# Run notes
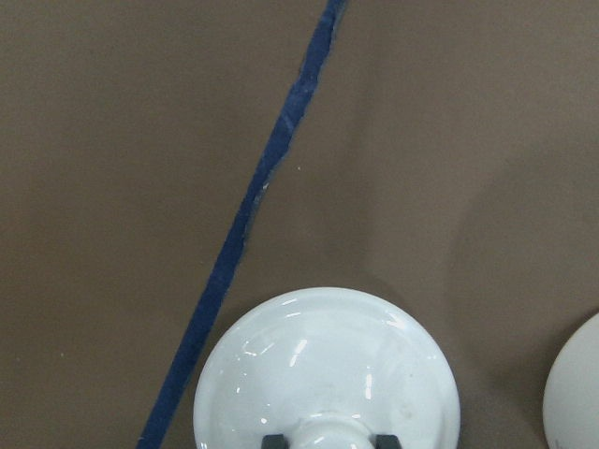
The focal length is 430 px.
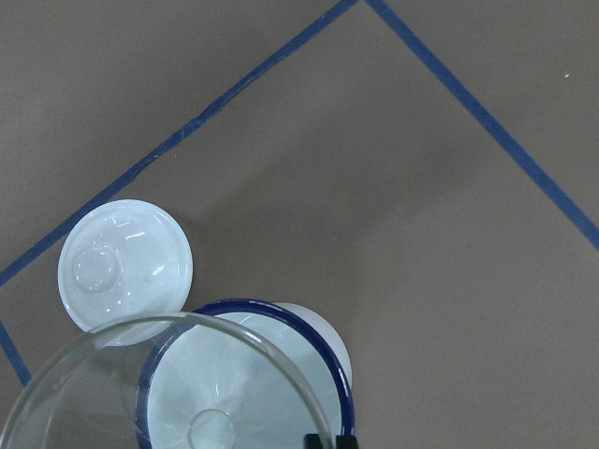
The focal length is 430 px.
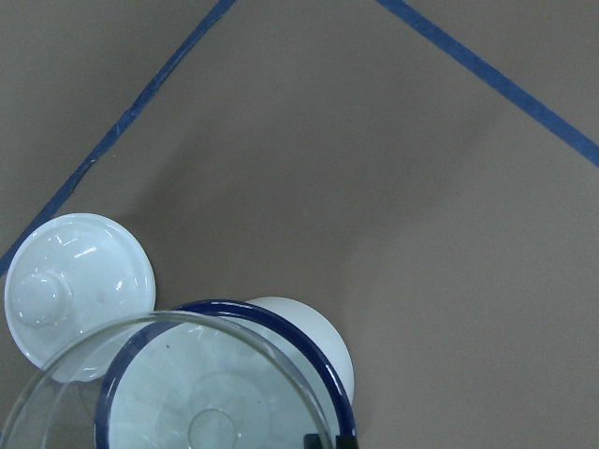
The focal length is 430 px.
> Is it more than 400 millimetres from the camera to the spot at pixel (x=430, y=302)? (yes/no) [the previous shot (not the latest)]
no
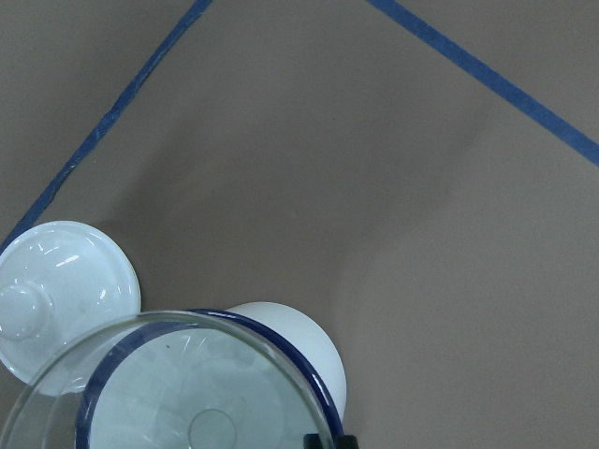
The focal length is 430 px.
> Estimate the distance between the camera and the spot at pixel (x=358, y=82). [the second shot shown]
roughly 323 millimetres
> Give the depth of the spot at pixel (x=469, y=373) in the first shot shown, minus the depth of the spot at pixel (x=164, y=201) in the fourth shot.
-94 millimetres
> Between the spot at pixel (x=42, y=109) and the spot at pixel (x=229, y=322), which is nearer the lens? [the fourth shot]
the spot at pixel (x=229, y=322)
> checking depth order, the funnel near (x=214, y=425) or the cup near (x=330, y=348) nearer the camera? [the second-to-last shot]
the funnel
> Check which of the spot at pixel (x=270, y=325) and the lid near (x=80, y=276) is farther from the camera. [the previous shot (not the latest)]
the lid near (x=80, y=276)
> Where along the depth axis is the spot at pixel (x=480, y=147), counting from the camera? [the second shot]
roughly 302 millimetres
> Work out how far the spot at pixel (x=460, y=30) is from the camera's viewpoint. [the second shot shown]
roughly 315 millimetres
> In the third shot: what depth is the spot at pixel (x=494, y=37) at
roughly 262 millimetres
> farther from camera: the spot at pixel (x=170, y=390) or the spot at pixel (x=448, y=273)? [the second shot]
the spot at pixel (x=448, y=273)
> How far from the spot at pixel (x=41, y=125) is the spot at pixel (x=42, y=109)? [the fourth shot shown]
roughly 11 millimetres
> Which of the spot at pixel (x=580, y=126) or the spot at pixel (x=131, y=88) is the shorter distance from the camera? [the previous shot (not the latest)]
the spot at pixel (x=580, y=126)
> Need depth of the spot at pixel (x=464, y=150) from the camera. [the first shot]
roughly 180 millimetres
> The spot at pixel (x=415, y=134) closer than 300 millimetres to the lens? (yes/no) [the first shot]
yes
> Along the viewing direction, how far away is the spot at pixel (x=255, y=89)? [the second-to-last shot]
roughly 287 millimetres
